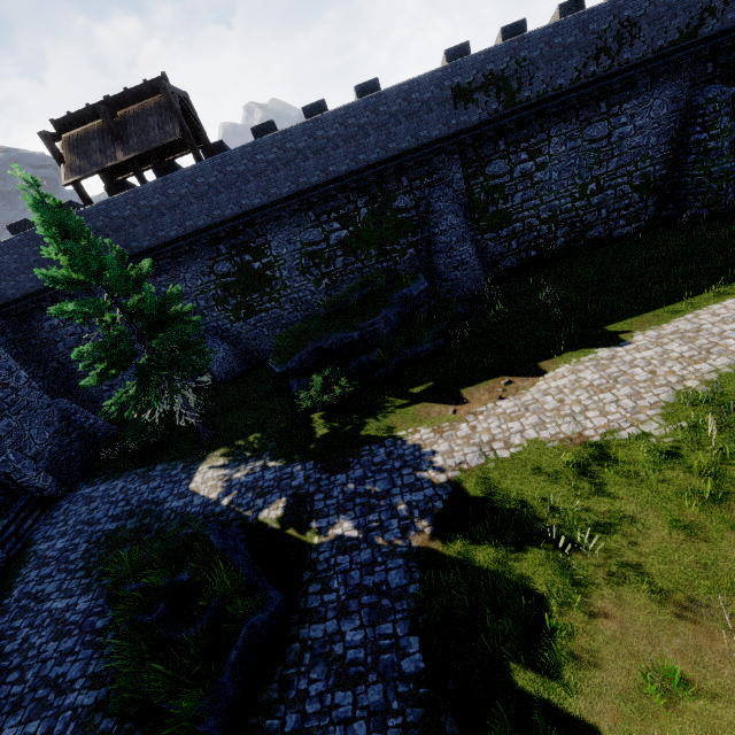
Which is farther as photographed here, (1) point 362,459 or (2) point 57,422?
(2) point 57,422

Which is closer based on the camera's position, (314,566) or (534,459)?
(314,566)

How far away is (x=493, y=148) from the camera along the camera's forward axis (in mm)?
17953

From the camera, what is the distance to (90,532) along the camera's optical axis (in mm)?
13453

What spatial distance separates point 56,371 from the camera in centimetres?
2159

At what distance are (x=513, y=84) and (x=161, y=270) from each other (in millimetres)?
19240

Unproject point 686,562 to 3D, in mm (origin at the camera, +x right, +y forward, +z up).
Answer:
(5759, 6641, -3517)

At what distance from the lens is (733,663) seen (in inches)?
210

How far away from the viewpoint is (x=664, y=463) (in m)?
8.37

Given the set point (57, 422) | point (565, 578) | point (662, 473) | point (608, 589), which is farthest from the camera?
point (57, 422)

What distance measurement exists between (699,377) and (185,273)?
21951 mm

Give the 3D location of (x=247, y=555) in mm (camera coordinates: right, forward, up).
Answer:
(-3044, 9320, -4762)

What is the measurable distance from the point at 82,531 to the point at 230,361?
411 inches

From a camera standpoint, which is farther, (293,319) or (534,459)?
(293,319)

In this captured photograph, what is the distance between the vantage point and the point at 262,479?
12594 millimetres

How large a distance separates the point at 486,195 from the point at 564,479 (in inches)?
609

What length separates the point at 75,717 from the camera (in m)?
8.06

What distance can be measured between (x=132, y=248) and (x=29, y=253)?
16.2 ft

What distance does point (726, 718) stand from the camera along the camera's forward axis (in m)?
4.93

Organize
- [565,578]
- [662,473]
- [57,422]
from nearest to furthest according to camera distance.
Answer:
[565,578] < [662,473] < [57,422]

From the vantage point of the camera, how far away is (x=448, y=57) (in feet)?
63.1

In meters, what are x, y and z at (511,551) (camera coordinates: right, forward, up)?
(3.17, 8.08, -4.05)

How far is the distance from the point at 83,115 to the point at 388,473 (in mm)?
21700
